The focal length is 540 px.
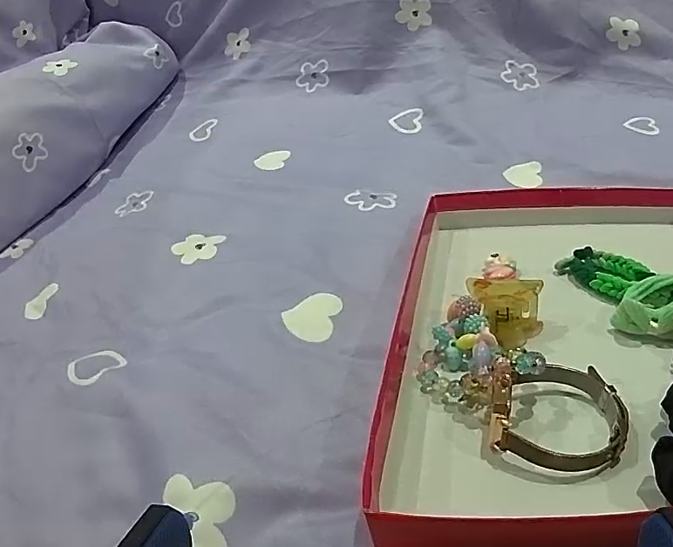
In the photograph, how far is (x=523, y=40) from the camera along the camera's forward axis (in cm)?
55.0

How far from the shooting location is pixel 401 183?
1.517ft

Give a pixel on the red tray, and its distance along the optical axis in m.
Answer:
(387, 385), 0.220 m

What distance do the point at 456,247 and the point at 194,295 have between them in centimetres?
18.6

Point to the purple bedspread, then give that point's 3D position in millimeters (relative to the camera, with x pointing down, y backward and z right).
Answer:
(282, 71), at (-252, -641, -73)

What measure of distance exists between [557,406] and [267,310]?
0.18 meters

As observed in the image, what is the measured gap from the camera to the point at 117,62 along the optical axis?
2.093ft

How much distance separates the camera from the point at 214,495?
0.700 feet

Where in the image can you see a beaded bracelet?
(469, 356)

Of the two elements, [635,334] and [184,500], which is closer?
[184,500]

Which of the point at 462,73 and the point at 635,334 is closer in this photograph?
the point at 635,334

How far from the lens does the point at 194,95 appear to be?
691 millimetres

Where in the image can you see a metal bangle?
[562,425]

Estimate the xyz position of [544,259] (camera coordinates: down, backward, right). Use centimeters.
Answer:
(-1.2, -34.1, 13.7)

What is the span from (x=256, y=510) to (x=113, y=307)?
226 mm

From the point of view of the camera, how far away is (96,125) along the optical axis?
60.3cm

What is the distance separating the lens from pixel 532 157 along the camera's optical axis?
0.47m

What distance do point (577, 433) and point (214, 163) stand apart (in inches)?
18.26

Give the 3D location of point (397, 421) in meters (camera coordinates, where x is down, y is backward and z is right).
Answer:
(0.063, -0.223, 0.026)

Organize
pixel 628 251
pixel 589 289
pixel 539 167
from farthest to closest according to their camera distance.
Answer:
pixel 539 167, pixel 628 251, pixel 589 289

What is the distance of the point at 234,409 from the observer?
0.26m
